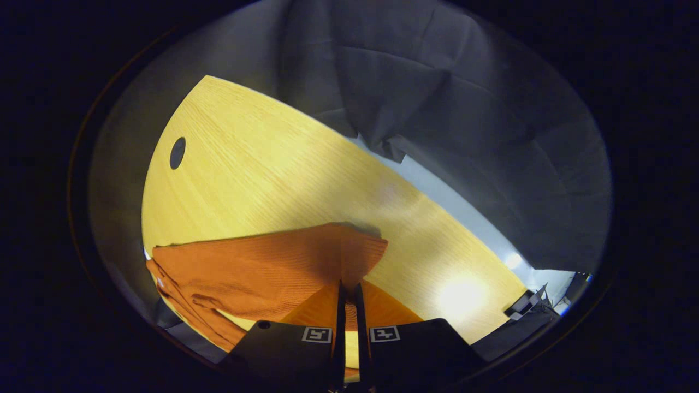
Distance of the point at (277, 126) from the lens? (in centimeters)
It's roughly 14.0 centimeters from the lens.

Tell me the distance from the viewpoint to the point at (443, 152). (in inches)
It's about 23.4 inches away.

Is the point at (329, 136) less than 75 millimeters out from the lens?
No.

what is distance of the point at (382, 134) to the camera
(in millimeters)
Depth: 636 millimeters.

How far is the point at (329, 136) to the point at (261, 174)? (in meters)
The distance is about 0.072 meters.

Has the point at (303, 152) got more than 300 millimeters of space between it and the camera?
No.

